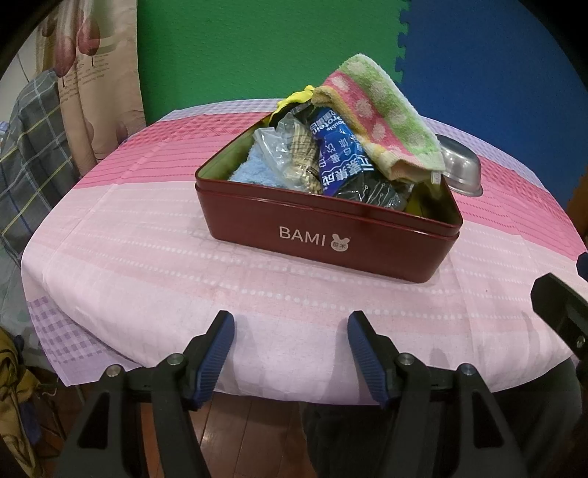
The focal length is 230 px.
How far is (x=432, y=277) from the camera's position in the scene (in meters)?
0.141

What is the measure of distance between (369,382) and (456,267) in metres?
0.126

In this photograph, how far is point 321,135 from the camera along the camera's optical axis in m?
0.156

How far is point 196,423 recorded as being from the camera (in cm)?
48.3

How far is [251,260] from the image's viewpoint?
0.502 ft

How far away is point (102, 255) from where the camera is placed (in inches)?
6.16

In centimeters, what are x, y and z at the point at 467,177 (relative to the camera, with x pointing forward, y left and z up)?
(21.4, -23.0, 9.8)

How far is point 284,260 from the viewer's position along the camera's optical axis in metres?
0.153

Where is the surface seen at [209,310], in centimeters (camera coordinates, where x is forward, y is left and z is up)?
(12.8, 4.9, -3.5)

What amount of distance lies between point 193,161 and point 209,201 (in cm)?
16.5

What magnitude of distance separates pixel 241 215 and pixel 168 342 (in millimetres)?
91

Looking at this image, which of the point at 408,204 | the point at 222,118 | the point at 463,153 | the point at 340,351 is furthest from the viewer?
the point at 222,118

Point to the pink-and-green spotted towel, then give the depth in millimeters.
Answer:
(382, 114), 147 millimeters

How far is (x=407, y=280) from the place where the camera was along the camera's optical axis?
0.139m

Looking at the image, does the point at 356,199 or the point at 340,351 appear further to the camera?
the point at 356,199

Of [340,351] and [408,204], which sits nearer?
[340,351]

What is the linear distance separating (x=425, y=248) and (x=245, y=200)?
111mm

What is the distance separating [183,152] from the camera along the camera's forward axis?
0.933 ft
